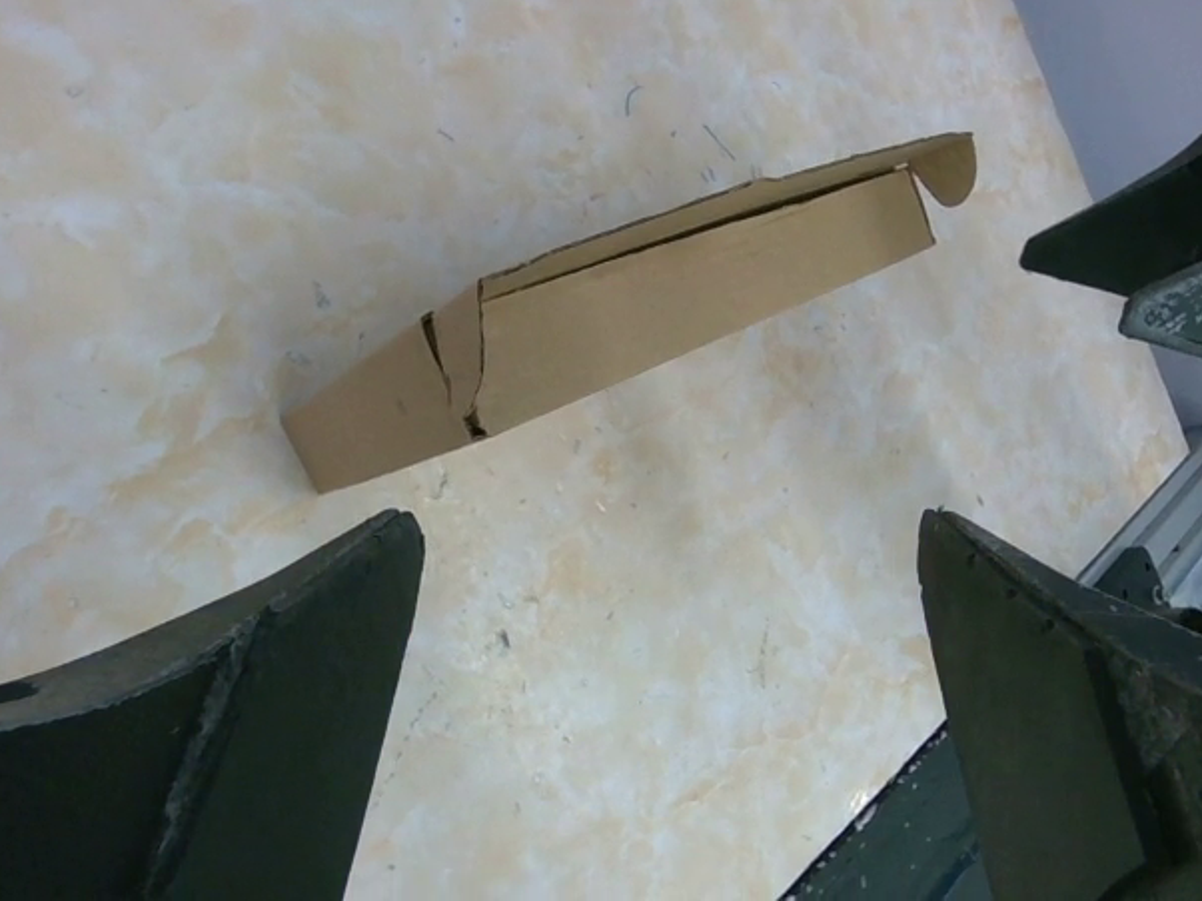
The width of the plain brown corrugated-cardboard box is 36 millimeters.
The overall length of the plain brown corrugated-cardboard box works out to 251 millimeters.
